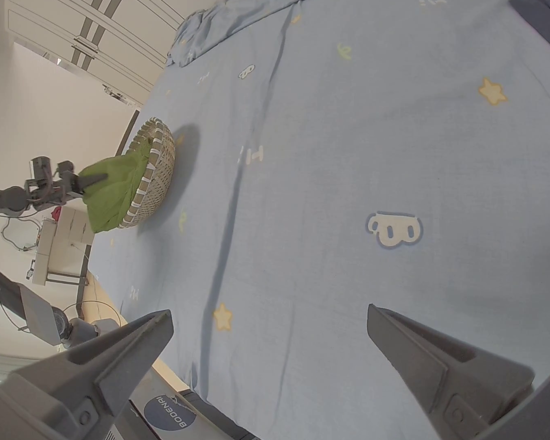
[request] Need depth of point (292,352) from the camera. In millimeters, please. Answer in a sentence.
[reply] Point (292,352) sits 205 millimeters from the camera.
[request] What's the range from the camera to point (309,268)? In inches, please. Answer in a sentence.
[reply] The camera is separated from point (309,268) by 8.8 inches.
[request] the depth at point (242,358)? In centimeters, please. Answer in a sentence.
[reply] In this image, the depth of point (242,358) is roughly 23.3 centimeters.
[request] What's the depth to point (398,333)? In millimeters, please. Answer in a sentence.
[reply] From the lens, point (398,333) is about 69 millimeters away.
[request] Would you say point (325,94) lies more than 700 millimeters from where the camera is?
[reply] nope
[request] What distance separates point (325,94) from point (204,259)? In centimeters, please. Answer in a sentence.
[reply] The Euclidean distance from point (325,94) to point (204,259) measures 30.5 centimeters.
